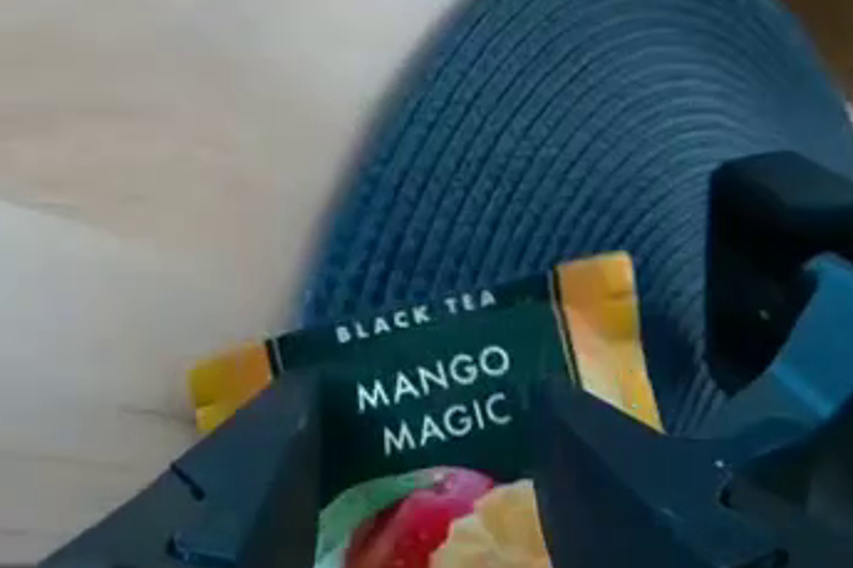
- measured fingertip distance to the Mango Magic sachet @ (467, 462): 0.9 centimeters
